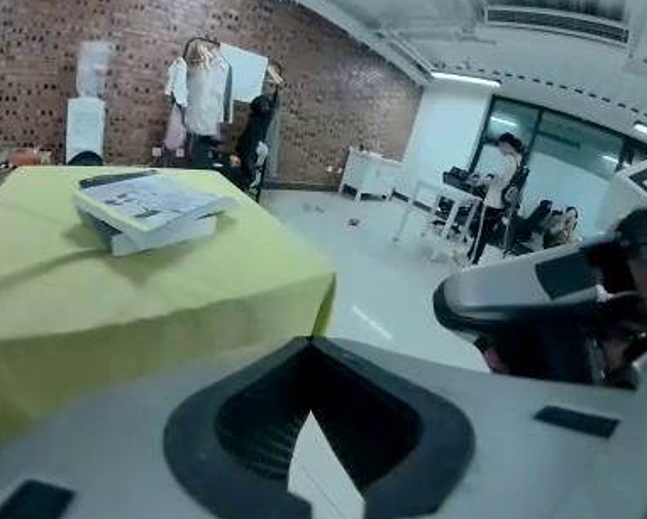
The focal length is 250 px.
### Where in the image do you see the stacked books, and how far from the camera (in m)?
(153, 206), 0.4 meters

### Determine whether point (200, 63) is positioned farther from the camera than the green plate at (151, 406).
not found

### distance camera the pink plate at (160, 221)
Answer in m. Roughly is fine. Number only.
can't see any pink plate

